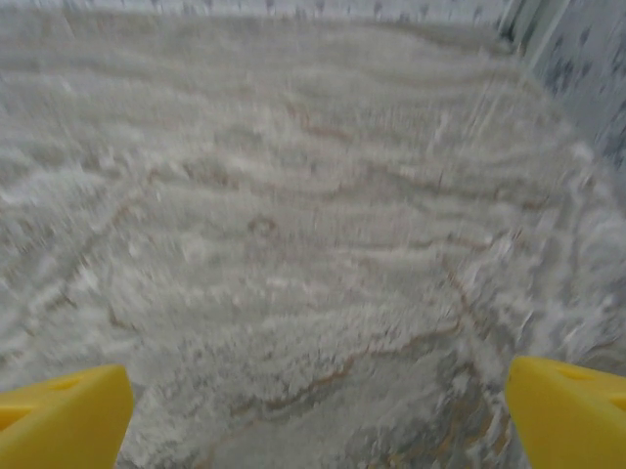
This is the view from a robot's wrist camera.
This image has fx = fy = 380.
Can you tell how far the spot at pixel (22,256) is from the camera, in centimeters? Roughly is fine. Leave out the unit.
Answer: 18
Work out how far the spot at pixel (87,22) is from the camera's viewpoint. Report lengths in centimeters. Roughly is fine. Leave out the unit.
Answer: 33
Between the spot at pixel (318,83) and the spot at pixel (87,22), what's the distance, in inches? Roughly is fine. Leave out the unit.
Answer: 9
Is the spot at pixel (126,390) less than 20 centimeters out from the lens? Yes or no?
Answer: yes
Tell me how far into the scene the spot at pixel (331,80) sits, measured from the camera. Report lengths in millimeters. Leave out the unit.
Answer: 303
